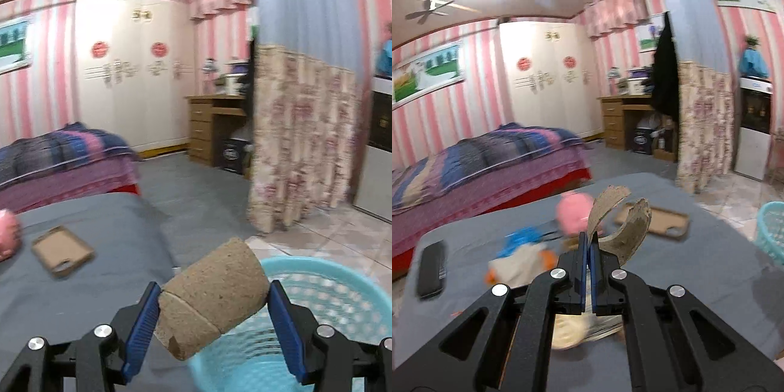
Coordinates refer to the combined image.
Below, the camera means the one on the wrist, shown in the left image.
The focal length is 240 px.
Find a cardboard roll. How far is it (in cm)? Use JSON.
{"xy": [212, 303], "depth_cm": 11.1}
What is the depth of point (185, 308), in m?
0.110
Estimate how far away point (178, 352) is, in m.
0.103
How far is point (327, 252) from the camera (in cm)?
114.7
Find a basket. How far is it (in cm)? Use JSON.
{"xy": [362, 311], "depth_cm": 27.1}
